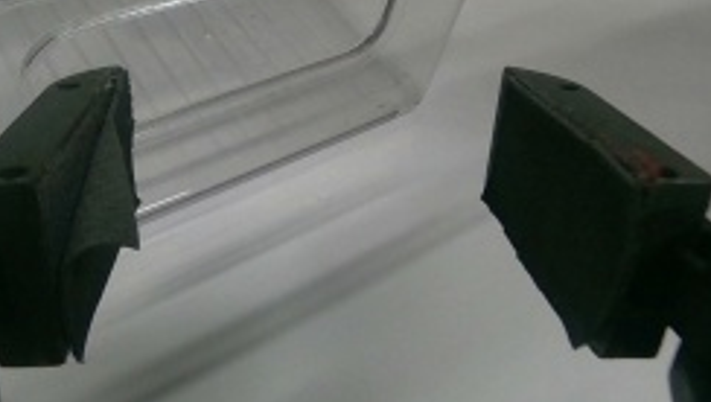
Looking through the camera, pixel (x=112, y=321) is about 14.3 centimetres away.
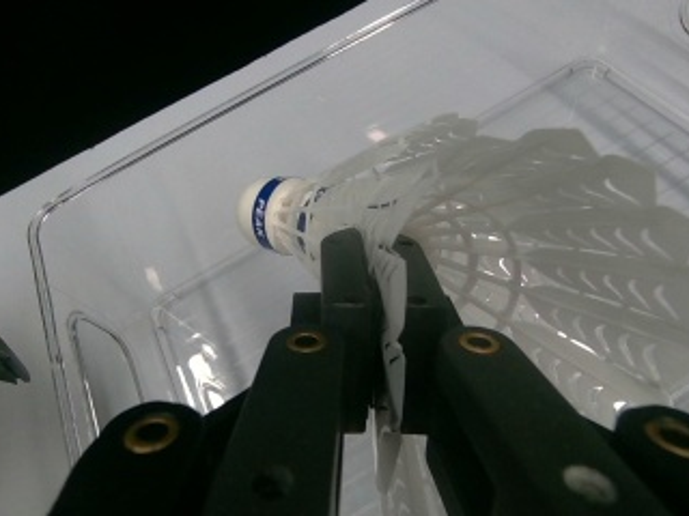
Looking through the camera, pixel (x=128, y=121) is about 30.7 centimetres away.
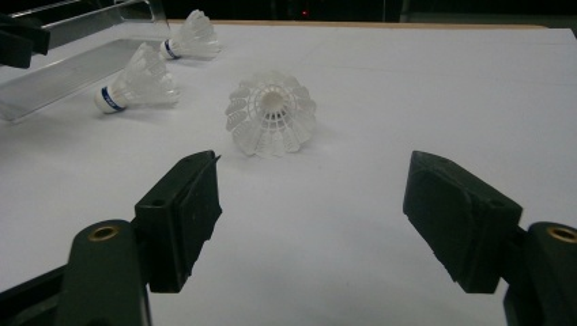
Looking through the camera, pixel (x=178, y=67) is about 39.3 centimetres away.
